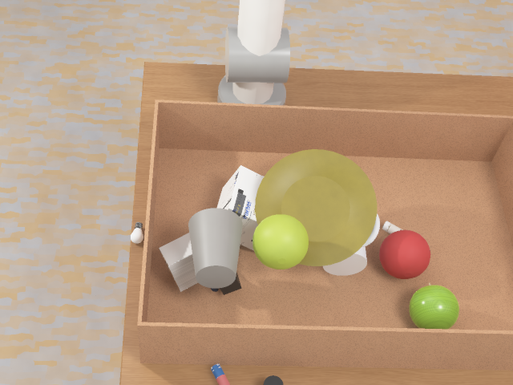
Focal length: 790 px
sensor-to-cube at <180, 261> distance	1.1m
depth of the bulb at <137, 233>	1.2m
nearest pick (the plate at <321, 202>, point <43, 363>)	The plate at <321, 202>
measured depth of the cup at <215, 246>	1.1m
camera depth of point <457, 116>	1.3m
depth at point <421, 37>	2.6m
the plate at <321, 202> to the cup at <215, 246> straight line	0.2m
